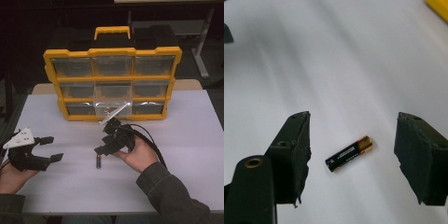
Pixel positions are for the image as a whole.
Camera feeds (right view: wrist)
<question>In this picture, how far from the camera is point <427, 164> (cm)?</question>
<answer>6.7</answer>
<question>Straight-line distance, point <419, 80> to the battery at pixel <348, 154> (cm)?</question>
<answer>11.5</answer>
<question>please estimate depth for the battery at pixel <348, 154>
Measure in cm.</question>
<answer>19.2</answer>
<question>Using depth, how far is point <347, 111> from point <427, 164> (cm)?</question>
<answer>16.1</answer>
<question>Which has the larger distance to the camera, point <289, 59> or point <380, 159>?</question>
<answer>point <289, 59></answer>
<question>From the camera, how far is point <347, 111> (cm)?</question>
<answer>22.6</answer>
